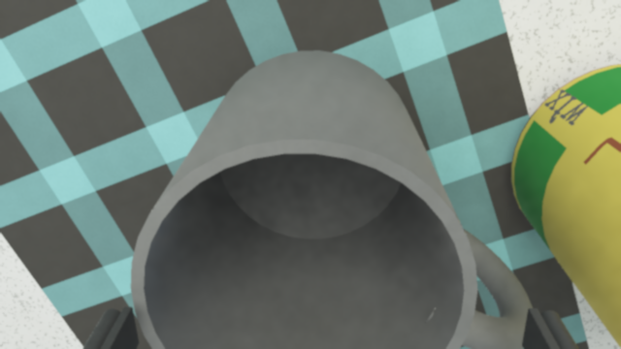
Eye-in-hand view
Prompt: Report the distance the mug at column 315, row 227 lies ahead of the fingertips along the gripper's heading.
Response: Around 9.3 centimeters.

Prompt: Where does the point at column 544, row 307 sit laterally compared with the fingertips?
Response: Right 9.6 centimeters.

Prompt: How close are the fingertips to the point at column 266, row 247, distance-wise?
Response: Around 8.7 centimeters.

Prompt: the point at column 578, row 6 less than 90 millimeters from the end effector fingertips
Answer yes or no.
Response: No.

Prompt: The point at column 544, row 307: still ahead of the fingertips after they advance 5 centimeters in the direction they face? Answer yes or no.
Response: Yes.

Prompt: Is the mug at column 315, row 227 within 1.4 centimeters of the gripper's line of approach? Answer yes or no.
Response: No.

